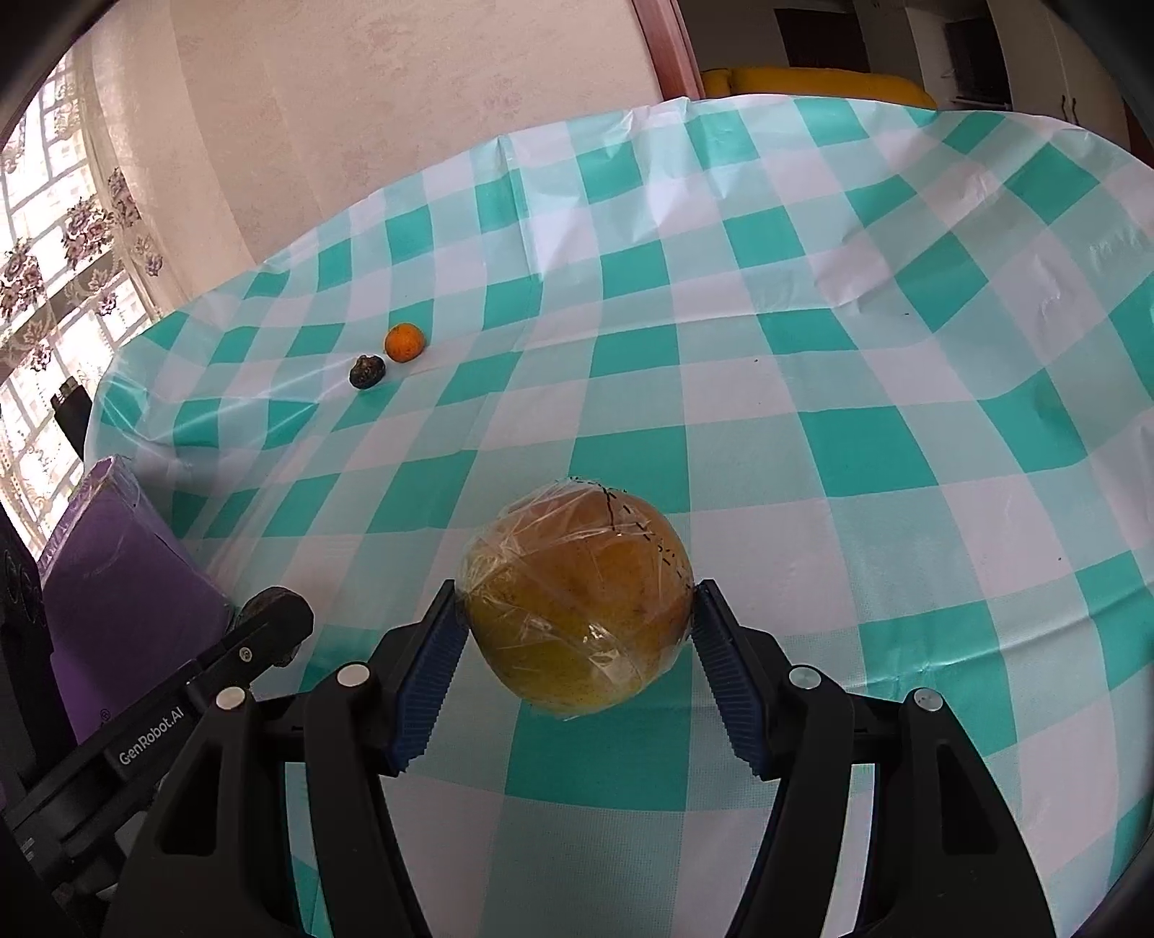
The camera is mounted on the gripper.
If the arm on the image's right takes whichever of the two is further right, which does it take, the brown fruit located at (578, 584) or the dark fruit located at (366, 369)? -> the brown fruit
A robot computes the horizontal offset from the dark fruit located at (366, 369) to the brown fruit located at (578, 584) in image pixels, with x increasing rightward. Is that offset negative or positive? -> positive
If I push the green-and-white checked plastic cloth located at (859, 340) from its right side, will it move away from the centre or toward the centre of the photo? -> toward the centre
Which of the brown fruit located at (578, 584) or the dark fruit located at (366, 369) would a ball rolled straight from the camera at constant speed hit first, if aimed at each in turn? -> the brown fruit
